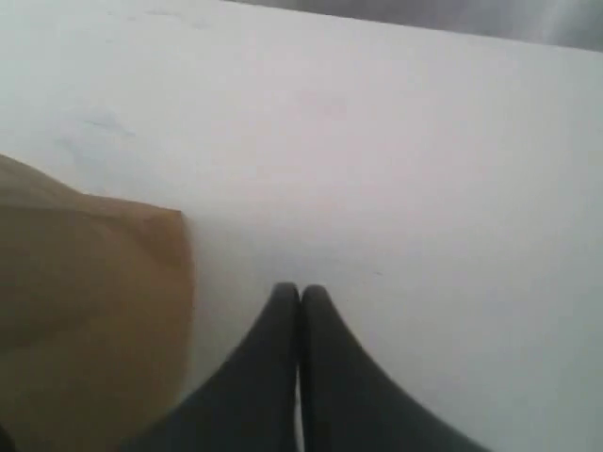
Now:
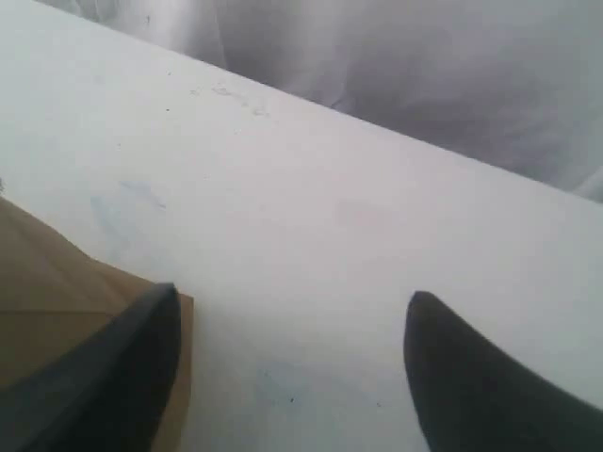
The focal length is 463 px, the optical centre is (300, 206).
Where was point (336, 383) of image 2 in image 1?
[328, 261]
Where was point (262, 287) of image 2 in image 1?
[243, 190]
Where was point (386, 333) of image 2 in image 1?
[368, 208]
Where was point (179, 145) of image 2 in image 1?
[137, 72]
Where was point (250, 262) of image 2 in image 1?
[227, 169]
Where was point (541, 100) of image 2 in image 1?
out of view
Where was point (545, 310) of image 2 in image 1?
[517, 158]
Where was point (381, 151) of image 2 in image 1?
[337, 39]
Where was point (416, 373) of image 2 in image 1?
on the gripper
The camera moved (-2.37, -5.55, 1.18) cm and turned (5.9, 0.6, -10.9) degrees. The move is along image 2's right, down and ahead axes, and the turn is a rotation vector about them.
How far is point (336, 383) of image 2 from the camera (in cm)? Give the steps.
In image 1: (328, 261)
Lens distortion: small
Corrected for the turn = (328, 261) rotated by (-5.9, -0.6, 10.9) degrees = (308, 314)
Parallax in y = 314 - 383 = -69 px
Pixels from centre = 314 - 206 = 108 px
Depth = (focal length × move down - pixels from centre × move ahead) / parallax = (463 × (-5.55) - 108 × 1.18) / (-69) = (-2569.65 - 127.44) / (-69) = -2697.09 / (-69) = 39.1 cm
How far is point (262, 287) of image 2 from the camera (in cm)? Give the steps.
In image 1: (243, 190)
Lens distortion: small
Corrected for the turn = (243, 190) rotated by (-5.9, -0.6, 10.9) degrees = (238, 226)
Parallax in y = 226 - 287 = -61 px
Pixels from centre = 226 - 206 = 20 px
Depth = (focal length × move down - pixels from centre × move ahead) / parallax = (463 × (-5.55) - 20 × 1.18) / (-61) = (-2569.65 - 23.6) / (-61) = -2593.25 / (-61) = 42.5 cm
